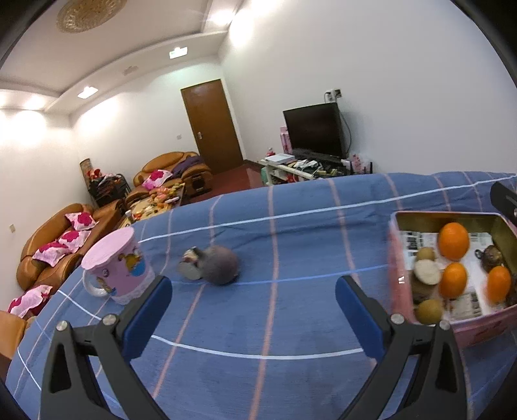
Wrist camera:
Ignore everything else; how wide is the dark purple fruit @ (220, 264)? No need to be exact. around 47 mm
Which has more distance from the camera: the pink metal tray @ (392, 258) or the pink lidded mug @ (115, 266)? the pink lidded mug
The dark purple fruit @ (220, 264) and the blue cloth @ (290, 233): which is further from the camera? the blue cloth
